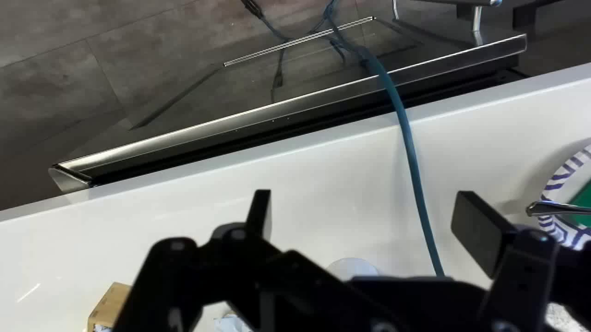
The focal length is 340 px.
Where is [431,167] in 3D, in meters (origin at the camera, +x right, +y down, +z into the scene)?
(0.144, 0.000, 0.366)

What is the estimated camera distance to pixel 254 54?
122.9 cm

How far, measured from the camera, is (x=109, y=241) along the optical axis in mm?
448

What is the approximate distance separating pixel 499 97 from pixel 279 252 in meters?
0.318

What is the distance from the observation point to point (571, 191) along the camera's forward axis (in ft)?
1.189

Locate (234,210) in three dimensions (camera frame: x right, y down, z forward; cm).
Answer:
(-7.7, 5.3, 41.1)

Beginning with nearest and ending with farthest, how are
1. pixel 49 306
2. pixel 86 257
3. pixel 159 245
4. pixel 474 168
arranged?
pixel 159 245, pixel 474 168, pixel 86 257, pixel 49 306

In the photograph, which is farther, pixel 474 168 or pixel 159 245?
pixel 474 168

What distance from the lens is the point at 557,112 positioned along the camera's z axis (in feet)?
1.078

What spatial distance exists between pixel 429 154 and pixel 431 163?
0.012m

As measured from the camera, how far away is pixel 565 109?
1.071 feet

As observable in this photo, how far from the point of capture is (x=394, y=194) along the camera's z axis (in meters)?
0.385

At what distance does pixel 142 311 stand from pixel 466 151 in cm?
35.0

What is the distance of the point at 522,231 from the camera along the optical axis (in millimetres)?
120

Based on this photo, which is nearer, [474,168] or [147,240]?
[474,168]

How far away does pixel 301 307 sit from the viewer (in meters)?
0.080

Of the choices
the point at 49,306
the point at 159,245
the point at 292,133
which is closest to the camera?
the point at 159,245

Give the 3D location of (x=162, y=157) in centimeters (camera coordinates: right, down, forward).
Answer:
(-17.6, -1.3, 43.9)

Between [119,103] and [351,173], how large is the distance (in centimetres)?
124.5

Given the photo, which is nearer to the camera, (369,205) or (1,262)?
(369,205)

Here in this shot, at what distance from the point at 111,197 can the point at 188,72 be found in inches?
37.65

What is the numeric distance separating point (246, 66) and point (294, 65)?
0.598ft

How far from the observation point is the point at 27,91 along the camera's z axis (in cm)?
132.2
